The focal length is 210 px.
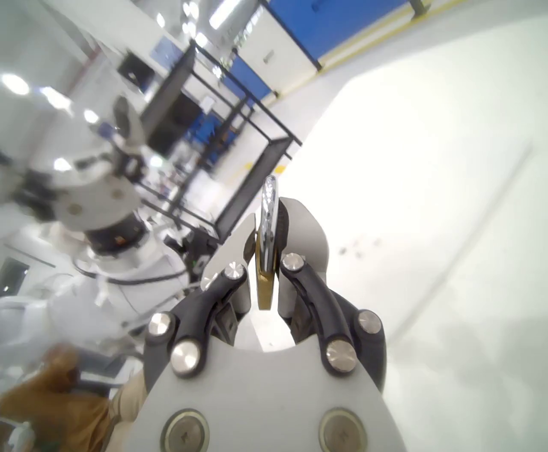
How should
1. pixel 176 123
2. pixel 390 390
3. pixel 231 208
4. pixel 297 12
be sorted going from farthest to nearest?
pixel 176 123, pixel 297 12, pixel 231 208, pixel 390 390

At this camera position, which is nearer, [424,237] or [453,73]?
[424,237]

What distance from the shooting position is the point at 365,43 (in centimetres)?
207.1

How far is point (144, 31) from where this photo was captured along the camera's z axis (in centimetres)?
278.8

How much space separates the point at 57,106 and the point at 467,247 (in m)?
5.837

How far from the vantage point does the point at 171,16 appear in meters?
3.616

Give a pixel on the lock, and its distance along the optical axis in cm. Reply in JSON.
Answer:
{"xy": [265, 282], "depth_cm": 10.5}

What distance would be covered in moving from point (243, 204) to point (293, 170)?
81.2 cm

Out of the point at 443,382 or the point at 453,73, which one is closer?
the point at 443,382

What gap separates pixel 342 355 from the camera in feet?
0.206

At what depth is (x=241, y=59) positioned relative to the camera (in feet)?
11.326

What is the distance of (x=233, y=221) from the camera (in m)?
1.294

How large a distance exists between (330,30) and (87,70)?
4.468m

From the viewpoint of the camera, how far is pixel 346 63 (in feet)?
7.316

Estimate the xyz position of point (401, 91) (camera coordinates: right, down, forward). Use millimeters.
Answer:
(221, -217, 347)

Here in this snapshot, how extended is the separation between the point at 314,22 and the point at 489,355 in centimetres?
318.6

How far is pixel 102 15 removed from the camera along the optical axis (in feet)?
8.077

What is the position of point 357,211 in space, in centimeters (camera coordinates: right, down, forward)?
(11.7, -0.7, 28.7)

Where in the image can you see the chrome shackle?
[269,201]
